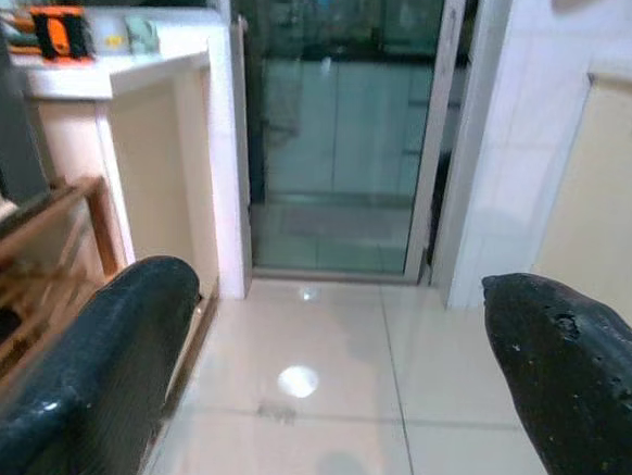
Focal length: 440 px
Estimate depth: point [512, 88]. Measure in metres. Around 1.101 m.
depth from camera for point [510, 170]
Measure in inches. Maybe 47.1 in.
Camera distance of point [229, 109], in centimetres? Approximately 116.8 cm.
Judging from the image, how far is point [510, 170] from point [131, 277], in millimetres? About 1262 mm.
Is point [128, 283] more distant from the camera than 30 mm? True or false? true
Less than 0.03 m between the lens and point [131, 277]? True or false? false
